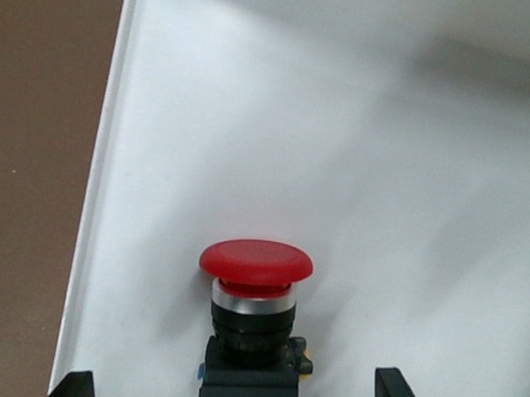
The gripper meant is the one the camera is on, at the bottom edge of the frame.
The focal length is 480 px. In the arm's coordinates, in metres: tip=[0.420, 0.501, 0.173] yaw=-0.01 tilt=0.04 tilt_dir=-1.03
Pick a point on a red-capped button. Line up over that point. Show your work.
Red-capped button: pixel (252, 359)
Spot straight below the gripper: (234, 377)
Offset right in the image ≈ 0.006 m
Offset up in the image ≈ 0.009 m
Image right, in the arm's axes = (cos(yaw), sin(yaw)) = (cos(-0.01), sin(-0.01)) = (1.000, -0.010)
Image up, in the arm's axes = (-sin(yaw), cos(yaw)) = (0.010, 1.000)
Move = offset right * image right + offset up * image up = 0.006 * (1.000, -0.010) + 0.009 * (0.010, 1.000) = (0.006, 0.009) m
Target = tip + move = (0.420, 0.501) + (0.006, 0.009) = (0.426, 0.510) m
Length of the move = sqrt(0.006^2 + 0.009^2) = 0.011 m
Lined up already (within 0.02 m)? 0.011 < 0.02, so yes
